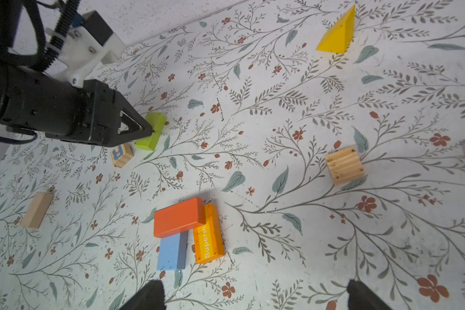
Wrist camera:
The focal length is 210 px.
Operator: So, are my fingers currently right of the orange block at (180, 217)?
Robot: Yes.
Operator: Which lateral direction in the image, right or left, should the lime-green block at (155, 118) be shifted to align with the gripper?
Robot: Right.
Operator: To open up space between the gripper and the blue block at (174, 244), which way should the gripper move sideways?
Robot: Right.
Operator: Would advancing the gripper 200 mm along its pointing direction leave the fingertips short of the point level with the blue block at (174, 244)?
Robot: No.
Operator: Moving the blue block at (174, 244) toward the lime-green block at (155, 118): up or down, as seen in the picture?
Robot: Up.
